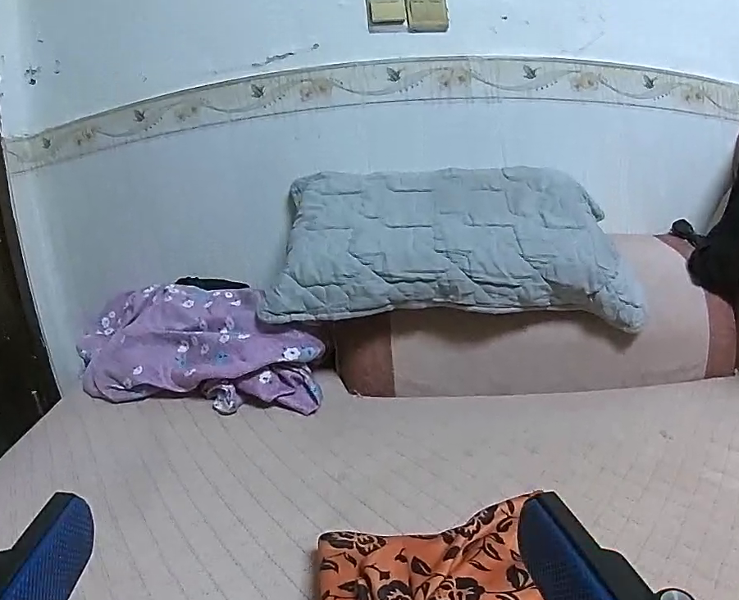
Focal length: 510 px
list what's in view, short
bed surface, quilted pillow, bolster, purple floral cloth, orange patterned cloth, black items, wall switches, border strip, gripper fingers
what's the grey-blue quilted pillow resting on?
It's resting on a long beige bolster with reddish-brown ends, against the wall.
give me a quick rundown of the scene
A gripper is reaching over a pale pinkish bed pushed up against a white wall with a floral and bird border strip. There's a bolster with a quilted pillow on top at the back, and a crumpled purple floral cloth to its left. An orange cloth with a dark leafy pattern lies in front, near the gripper.
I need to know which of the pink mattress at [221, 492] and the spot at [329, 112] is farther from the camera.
The spot at [329, 112] is the more distant one.
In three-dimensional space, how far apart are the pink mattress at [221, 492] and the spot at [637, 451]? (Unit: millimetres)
They're about 566 mm apart.
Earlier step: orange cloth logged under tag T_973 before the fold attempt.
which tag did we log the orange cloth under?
The orange cloth was logged under tag T_973.
